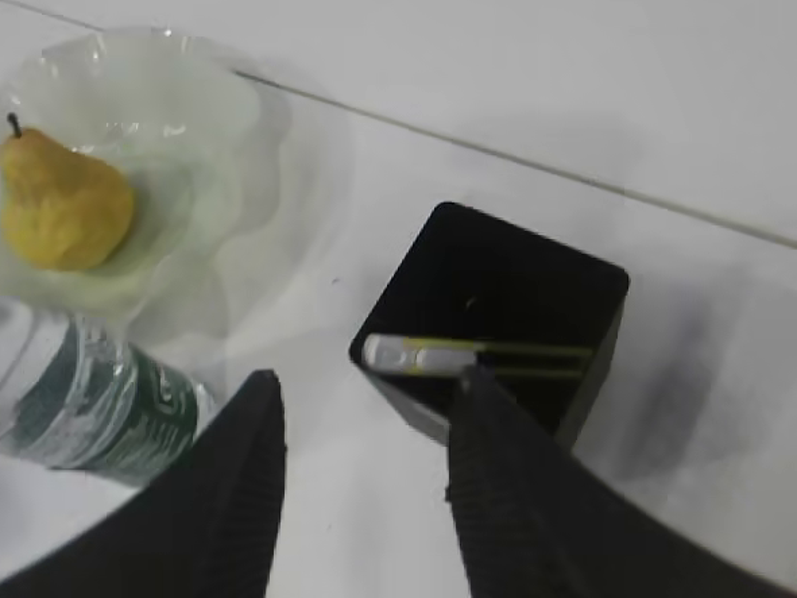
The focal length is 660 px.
By how much, and which way, is the pen holder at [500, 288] off to the side of the gripper in centimetres?
Right by 5.3 cm.

Which way is the pear from the gripper, left or right?
Left.

